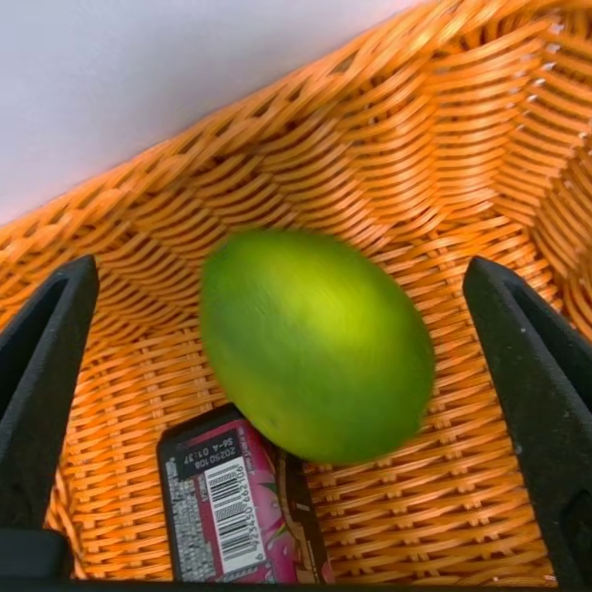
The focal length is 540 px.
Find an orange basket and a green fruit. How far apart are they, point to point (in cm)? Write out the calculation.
Orange basket: pixel (520, 131), depth ~ 16.5 cm
Green fruit: pixel (317, 346), depth ~ 15.4 cm
Offset in the image plane ~ 9.2 cm
Depth offset = 16.5 - 15.4 = 1.1 cm
Total distance = sqrt(offset in the image plane**2 + depth offset**2) = sqrt(9.2**2 + 1.1**2) = 9.3 cm
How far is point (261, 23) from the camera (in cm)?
13.6
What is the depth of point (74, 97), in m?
0.14
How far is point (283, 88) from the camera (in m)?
0.15
